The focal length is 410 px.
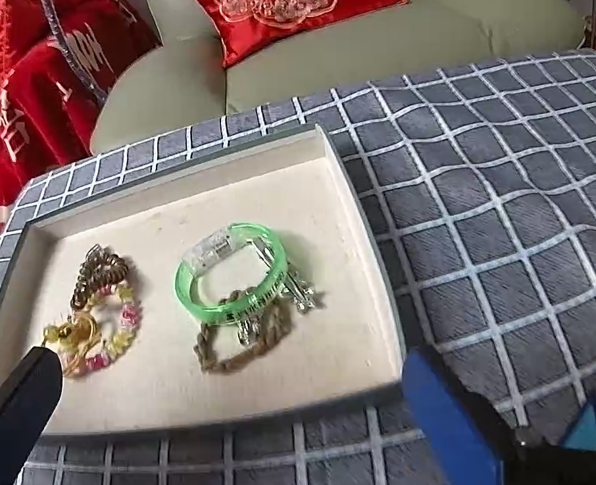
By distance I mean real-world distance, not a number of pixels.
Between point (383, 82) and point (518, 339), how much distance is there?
0.939ft

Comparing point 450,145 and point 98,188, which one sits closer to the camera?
point 450,145

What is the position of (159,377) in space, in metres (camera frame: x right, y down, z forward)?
(-0.084, 0.084, 0.231)

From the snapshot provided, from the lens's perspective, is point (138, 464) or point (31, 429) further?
point (138, 464)

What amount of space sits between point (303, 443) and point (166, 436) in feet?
0.24

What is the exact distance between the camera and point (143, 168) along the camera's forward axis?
1.299 feet

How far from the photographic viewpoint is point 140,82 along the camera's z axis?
690 millimetres

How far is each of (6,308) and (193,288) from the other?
0.17 metres

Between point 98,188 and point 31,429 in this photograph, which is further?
point 98,188

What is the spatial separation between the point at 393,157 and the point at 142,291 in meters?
0.22

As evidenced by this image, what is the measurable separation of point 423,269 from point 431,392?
15.8 cm

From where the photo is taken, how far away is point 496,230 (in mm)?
248

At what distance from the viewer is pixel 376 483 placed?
0.17m

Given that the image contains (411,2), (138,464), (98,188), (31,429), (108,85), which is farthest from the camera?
(108,85)

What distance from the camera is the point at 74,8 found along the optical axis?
1.00 meters

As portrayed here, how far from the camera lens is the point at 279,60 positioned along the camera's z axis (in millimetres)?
681

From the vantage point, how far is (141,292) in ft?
0.91

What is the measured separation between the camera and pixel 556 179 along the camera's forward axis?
262 millimetres

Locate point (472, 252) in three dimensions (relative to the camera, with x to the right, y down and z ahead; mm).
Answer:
(113, 7, 244)

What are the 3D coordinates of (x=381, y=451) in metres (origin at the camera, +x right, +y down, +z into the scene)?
(0.046, 0.104, 0.182)

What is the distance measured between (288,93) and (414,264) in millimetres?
442

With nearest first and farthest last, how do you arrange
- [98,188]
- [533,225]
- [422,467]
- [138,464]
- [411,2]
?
1. [422,467]
2. [138,464]
3. [533,225]
4. [98,188]
5. [411,2]

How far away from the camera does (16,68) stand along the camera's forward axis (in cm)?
66.9
